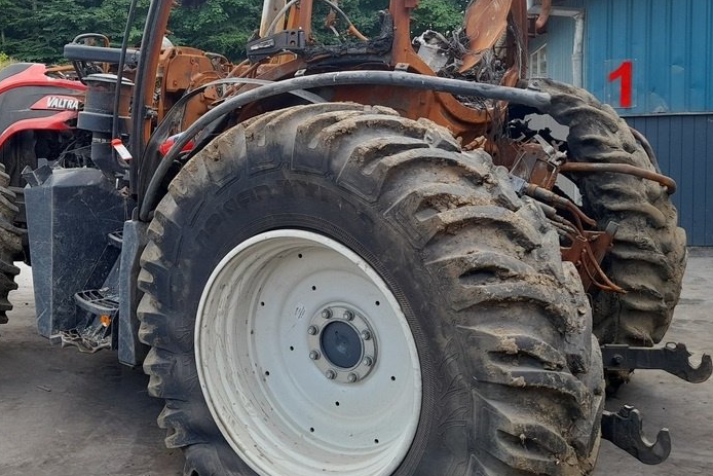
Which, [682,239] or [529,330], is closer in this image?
[529,330]

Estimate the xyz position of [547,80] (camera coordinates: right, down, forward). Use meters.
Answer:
(1.11, -0.93, 4.61)

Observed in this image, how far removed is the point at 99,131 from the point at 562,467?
9.33 feet

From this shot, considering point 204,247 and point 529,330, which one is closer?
point 529,330

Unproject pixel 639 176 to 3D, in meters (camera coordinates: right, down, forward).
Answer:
(1.40, -0.32, 4.01)

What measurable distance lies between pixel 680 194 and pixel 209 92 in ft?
23.9

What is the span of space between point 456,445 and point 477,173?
81cm

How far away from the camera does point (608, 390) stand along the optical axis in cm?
442

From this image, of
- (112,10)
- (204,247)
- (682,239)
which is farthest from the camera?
(112,10)

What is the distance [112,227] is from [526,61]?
7.84ft

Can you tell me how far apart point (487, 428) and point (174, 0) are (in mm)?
2526

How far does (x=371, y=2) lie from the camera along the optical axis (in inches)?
144

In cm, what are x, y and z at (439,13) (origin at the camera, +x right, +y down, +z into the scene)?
(57, -155, 528)

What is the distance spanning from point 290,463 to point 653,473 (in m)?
1.62

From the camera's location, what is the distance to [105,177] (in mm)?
3921

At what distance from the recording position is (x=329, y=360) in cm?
288

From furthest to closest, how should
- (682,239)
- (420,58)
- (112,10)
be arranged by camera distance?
(112,10)
(682,239)
(420,58)

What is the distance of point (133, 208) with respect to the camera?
12.5ft

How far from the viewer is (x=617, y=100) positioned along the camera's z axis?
9.70 m

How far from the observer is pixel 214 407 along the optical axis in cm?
287

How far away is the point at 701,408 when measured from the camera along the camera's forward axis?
170 inches

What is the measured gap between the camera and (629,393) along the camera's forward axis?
4.46 m

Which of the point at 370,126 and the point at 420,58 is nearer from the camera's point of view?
the point at 370,126
